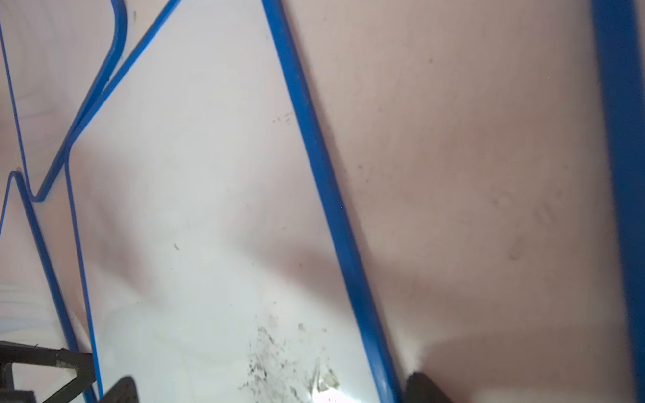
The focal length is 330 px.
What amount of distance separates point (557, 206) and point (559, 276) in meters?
0.016

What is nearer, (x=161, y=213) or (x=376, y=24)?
(x=376, y=24)

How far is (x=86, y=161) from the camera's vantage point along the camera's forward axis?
223 millimetres

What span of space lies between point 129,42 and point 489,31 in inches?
7.50

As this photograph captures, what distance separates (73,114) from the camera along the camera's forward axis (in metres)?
0.231

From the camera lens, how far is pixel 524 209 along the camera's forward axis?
0.091m

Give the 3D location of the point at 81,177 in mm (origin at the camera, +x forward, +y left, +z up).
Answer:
(230, 186, 17)

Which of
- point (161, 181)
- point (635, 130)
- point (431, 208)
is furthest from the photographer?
point (161, 181)

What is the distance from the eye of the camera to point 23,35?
0.296m

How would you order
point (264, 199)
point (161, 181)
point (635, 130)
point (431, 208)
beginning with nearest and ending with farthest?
1. point (635, 130)
2. point (431, 208)
3. point (264, 199)
4. point (161, 181)

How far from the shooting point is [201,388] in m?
0.157

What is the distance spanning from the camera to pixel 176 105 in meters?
0.162

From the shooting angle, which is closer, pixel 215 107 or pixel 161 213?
pixel 215 107

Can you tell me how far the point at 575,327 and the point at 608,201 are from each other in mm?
28

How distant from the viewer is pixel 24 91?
0.297 m

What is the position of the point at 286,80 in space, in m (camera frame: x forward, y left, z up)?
(0.126, 0.015, 0.043)

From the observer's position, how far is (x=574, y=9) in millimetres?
85

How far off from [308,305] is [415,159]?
62 millimetres

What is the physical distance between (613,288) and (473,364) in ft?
0.119

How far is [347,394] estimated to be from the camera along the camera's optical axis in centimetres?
11.8

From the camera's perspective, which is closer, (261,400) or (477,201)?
(477,201)

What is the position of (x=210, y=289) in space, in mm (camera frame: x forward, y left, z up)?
(152, 54, -40)

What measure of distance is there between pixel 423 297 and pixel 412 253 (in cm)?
1.3
